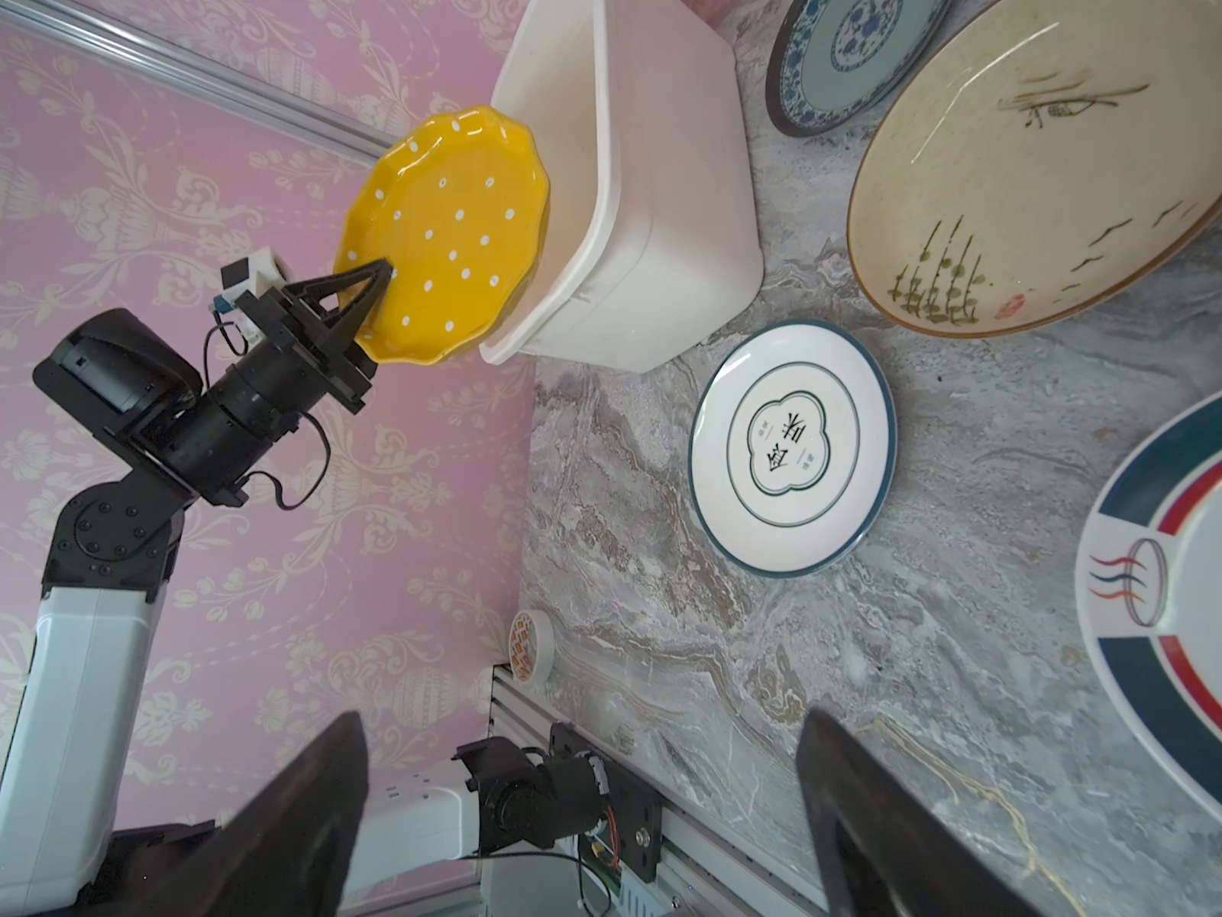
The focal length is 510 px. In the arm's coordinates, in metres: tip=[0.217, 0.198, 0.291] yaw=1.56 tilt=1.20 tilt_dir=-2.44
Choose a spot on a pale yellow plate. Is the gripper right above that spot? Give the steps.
Pale yellow plate: at (449, 212)
Where the gripper would land: (1108, 683)
Error right in the picture ≈ -0.248 m
Error up in the picture ≈ 0.314 m
Picture right, in the arm's axes = (cos(yaw), sin(yaw)) = (cos(1.56), sin(1.56)) = (0.011, 1.000)
Picture up, in the arm's axes = (-sin(yaw), cos(yaw)) = (-1.000, 0.011)
Move = error right × picture right + error up × picture up = -0.248 × (0.011, 1.000) + 0.314 × (-1.000, 0.011) = (-0.317, -0.245) m
Goal = tip + move = (0.217, 0.198) + (-0.317, -0.245) = (-0.100, -0.047) m
Distance to move = √((-0.317)² + (-0.245)²) = 0.401 m
Lined up (within 0.02 m)? 0.401 ≥ 0.02, so no
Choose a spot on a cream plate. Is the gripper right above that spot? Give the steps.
Cream plate: at (1081, 128)
Where the gripper would land: (1108, 683)
Error right in the picture ≈ 0.047 m, ignoring height (the point only appears left of the landing spot because of the viewpoint)
Error up in the picture ≈ 0.249 m
Picture right, in the arm's axes = (cos(yaw), sin(yaw)) = (cos(1.56), sin(1.56)) = (0.011, 1.000)
Picture up, in the arm's axes = (-sin(yaw), cos(yaw)) = (-1.000, 0.011)
Move = error right × picture right + error up × picture up = 0.047 × (0.011, 1.000) + 0.249 × (-1.000, 0.011) = (-0.248, 0.050) m
Goal = tip + move = (0.217, 0.198) + (-0.248, 0.050) = (-0.031, 0.248) m
Distance to move = √((-0.248)² + 0.050²) = 0.253 m
Lined up (within 0.02 m)? 0.253 ≥ 0.02, so no
